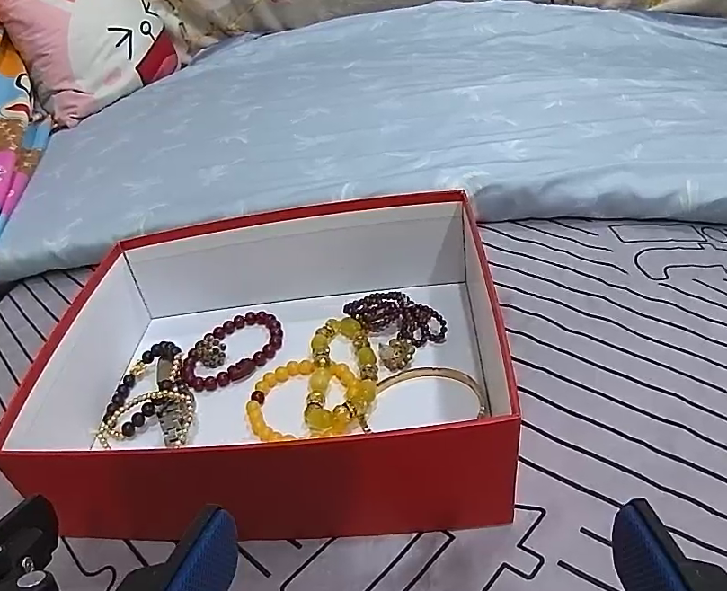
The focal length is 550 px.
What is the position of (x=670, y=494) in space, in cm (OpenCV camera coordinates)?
(13.2, 8.3, 20.2)

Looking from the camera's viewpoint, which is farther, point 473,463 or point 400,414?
point 400,414

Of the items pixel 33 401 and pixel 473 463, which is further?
pixel 33 401

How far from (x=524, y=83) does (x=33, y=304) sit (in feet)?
1.874

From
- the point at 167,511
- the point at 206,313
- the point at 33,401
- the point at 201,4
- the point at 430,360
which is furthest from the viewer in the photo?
the point at 201,4

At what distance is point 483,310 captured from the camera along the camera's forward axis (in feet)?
0.841

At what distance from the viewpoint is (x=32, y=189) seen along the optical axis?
589mm

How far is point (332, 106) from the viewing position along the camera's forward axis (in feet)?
2.011

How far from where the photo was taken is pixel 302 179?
446mm

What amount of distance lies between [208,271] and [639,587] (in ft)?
1.051

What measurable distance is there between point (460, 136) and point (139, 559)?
414mm

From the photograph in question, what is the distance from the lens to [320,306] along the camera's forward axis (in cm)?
35.4

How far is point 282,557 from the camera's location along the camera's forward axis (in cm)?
21.3

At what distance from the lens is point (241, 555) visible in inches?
8.53

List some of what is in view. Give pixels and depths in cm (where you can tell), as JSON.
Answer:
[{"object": "pink pillow", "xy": [80, 24], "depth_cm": 80.8}, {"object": "pale blue quilt", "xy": [511, 121], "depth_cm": 50.9}, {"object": "metal watch", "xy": [171, 413], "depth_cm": 28.7}, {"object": "gold bangle", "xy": [436, 382]}, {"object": "red box", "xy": [278, 481], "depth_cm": 19.3}]

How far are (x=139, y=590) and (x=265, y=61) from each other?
95.9 cm

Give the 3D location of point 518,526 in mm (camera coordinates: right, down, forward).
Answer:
(62, 94, 208)

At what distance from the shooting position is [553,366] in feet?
0.914
